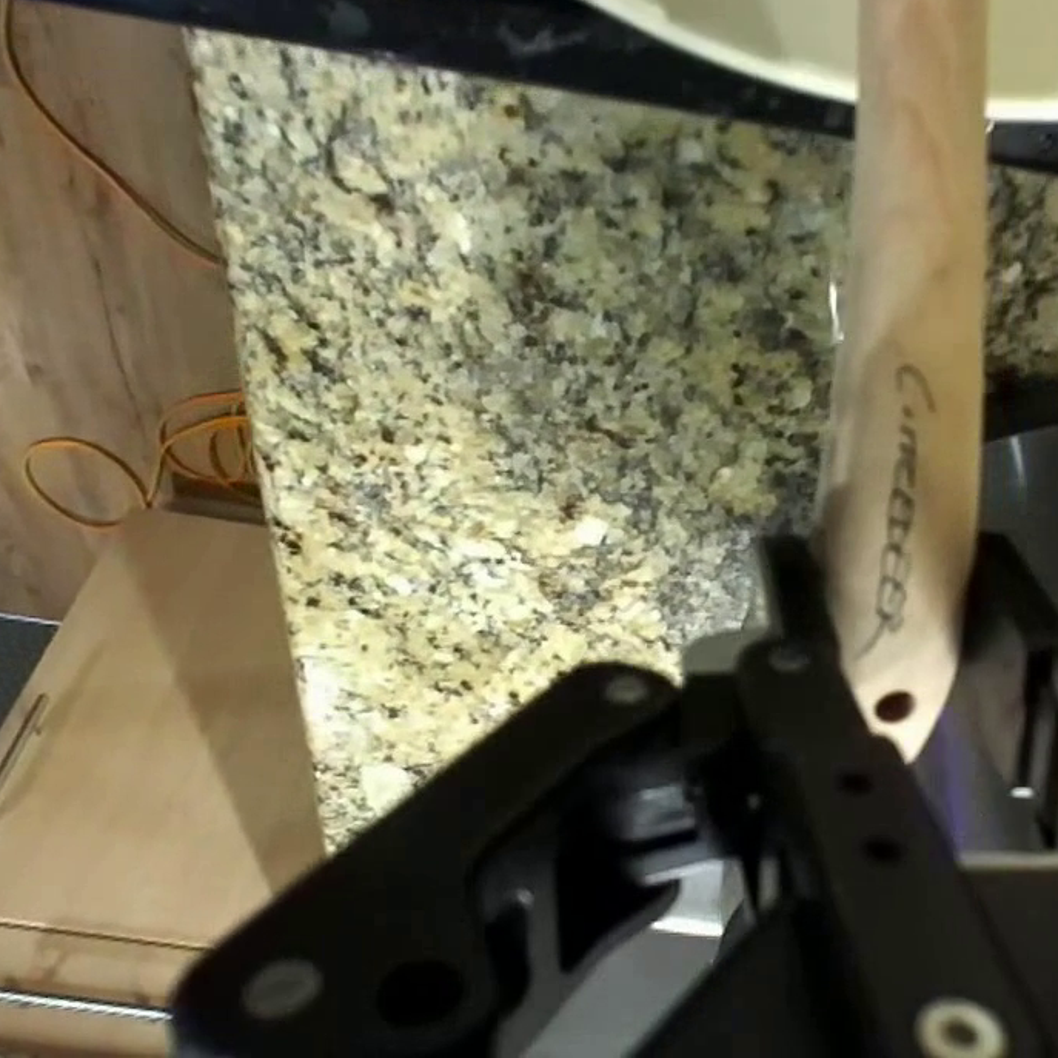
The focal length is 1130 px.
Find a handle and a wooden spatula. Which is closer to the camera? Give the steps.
Handle: pixel (28, 729), depth ≈ 134.5 cm
Wooden spatula: pixel (898, 485), depth ≈ 15.9 cm
Compare the depths: 15.9 < 134.5
Closer: wooden spatula
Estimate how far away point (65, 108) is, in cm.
127.4
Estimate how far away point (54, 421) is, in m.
1.624
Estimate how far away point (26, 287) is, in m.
1.457
